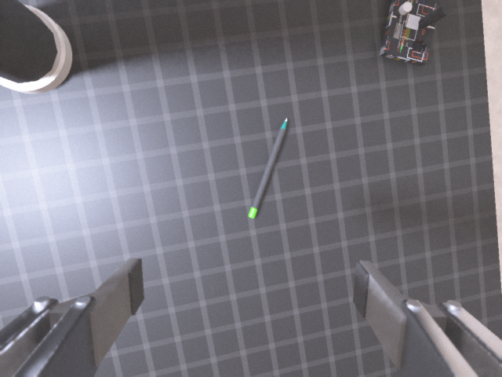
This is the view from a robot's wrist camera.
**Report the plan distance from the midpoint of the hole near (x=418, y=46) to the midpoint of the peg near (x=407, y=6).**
roughly 49 millimetres

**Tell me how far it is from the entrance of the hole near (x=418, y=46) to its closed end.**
roughly 6 millimetres

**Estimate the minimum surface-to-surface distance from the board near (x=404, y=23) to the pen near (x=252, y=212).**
roughly 148 millimetres

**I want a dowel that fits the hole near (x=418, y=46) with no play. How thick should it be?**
roughly 19 millimetres

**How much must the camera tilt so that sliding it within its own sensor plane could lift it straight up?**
roughly 81°

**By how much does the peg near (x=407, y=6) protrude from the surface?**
roughly 9 millimetres

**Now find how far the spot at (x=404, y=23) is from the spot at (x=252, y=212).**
roughly 305 millimetres

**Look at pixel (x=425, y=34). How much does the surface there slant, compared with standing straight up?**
roughly 90°

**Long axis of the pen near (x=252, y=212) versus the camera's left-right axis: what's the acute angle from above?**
roughly 70°

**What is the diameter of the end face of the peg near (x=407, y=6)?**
roughly 12 millimetres

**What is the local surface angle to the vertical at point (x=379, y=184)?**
roughly 90°

